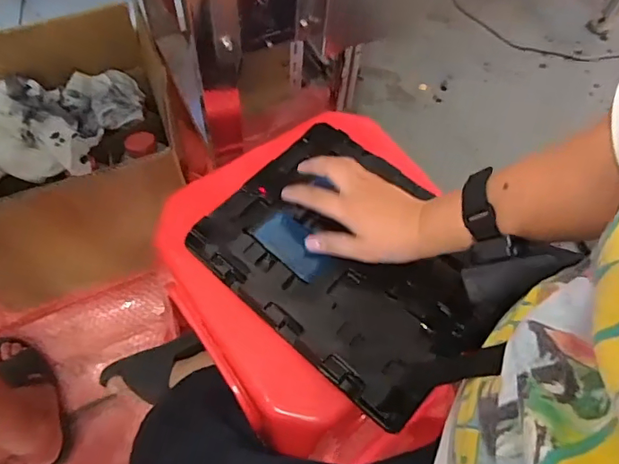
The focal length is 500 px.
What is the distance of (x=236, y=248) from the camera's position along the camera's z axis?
512 millimetres

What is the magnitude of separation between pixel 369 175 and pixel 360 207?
1.74 inches

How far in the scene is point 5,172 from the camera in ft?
2.555

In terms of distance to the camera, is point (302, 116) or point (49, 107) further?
point (302, 116)

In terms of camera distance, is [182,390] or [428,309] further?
[182,390]

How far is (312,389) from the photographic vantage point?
474 millimetres

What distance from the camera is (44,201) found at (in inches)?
29.33

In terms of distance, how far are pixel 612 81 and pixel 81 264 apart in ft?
4.587

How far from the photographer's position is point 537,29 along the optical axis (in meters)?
1.502

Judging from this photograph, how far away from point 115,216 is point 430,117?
866 millimetres

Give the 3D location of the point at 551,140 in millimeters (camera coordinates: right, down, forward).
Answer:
(633, -241, 1336)

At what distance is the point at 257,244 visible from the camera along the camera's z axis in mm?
519

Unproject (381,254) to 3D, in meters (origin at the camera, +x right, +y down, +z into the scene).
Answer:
(0.067, 0.021, 0.474)

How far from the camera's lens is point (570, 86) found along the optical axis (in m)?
1.385

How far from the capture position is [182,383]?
0.701 m

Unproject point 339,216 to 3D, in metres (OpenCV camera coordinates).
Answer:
(0.028, -0.015, 0.479)

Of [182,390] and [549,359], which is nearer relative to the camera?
[549,359]

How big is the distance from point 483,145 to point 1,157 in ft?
3.587

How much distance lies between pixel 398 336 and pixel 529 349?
0.216 metres

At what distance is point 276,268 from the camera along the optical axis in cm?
50.6

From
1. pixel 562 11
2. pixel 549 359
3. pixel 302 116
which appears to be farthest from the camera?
pixel 562 11

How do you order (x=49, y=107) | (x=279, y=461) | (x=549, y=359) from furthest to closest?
1. (x=49, y=107)
2. (x=279, y=461)
3. (x=549, y=359)

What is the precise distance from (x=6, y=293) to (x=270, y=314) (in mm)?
622
